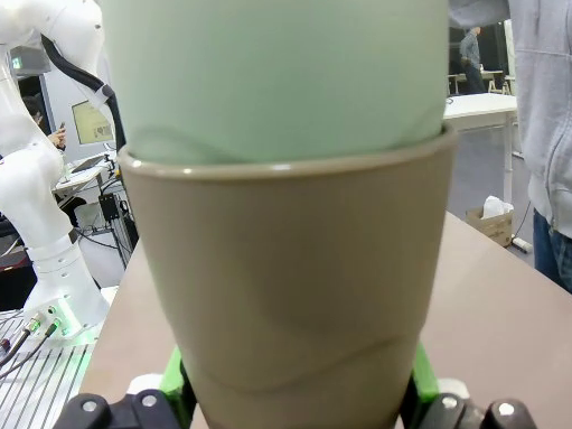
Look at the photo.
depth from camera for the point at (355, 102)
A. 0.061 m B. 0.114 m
A
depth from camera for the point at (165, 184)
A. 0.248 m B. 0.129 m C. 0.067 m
C
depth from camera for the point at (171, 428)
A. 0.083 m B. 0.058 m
A
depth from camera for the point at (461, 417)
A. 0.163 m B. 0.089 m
B
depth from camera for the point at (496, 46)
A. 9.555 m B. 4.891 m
B
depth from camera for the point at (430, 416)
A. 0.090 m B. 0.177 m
A
